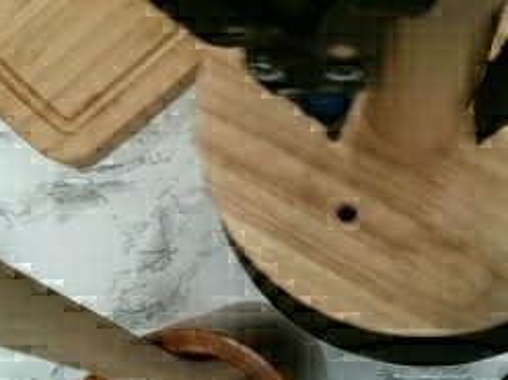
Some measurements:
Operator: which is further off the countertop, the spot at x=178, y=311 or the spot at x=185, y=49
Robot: the spot at x=185, y=49
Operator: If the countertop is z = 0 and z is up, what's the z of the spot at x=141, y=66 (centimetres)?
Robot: around 2.0cm
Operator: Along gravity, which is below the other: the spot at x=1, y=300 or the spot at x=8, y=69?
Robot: the spot at x=8, y=69
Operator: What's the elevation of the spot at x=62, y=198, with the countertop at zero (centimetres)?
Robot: around 0.0cm
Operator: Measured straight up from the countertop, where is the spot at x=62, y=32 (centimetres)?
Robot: around 2.1cm
